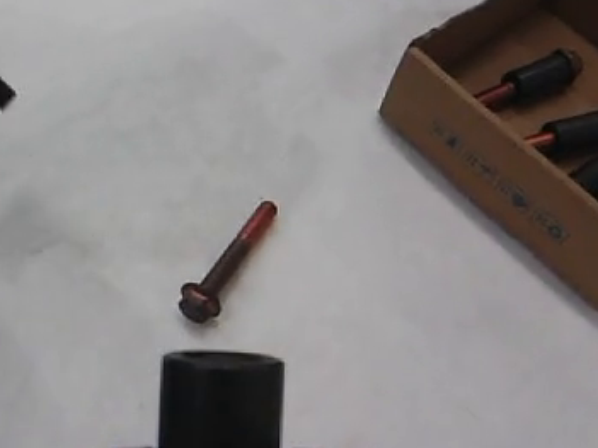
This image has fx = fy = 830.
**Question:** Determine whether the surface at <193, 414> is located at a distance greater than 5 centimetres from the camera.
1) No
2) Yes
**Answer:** 2) Yes

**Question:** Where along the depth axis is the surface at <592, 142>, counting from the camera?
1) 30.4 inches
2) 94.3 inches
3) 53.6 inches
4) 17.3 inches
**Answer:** 4) 17.3 inches

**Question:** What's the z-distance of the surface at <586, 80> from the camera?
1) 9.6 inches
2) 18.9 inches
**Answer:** 2) 18.9 inches

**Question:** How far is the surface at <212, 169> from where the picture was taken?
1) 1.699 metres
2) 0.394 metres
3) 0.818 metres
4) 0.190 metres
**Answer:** 2) 0.394 metres

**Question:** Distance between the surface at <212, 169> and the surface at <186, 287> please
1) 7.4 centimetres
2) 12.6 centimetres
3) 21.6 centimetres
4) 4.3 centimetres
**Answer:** 1) 7.4 centimetres

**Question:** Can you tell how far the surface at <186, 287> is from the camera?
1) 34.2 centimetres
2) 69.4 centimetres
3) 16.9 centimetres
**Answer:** 1) 34.2 centimetres

